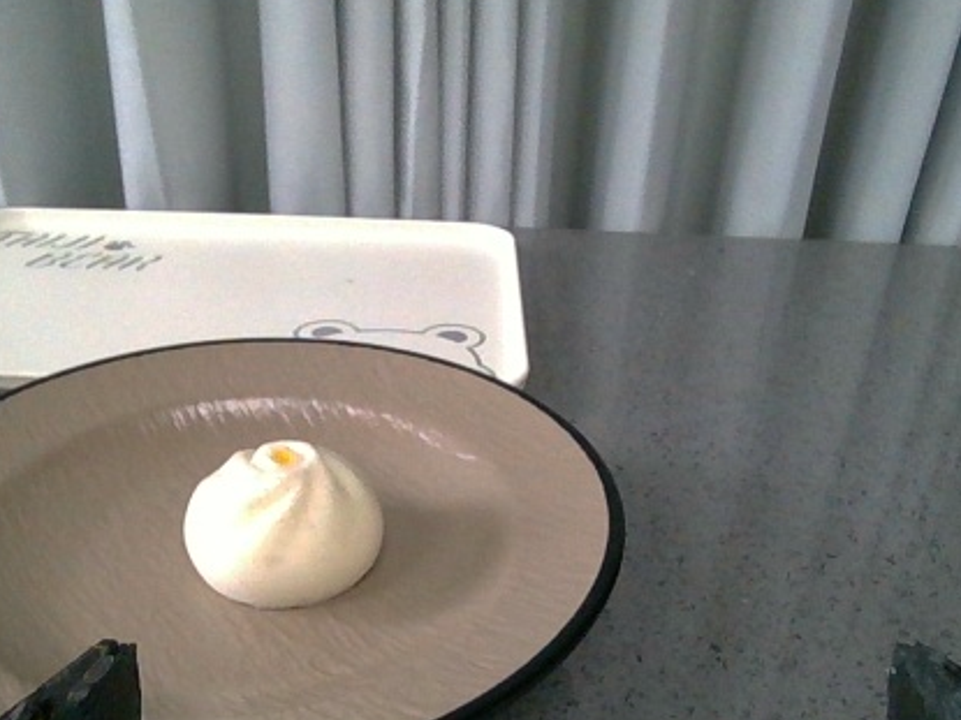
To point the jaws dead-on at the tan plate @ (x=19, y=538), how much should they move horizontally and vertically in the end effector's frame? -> It's 13 cm left and 9 cm down.
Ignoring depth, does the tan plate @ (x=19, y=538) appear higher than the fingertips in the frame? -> Yes.
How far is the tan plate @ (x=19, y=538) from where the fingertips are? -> I estimate 22 cm.
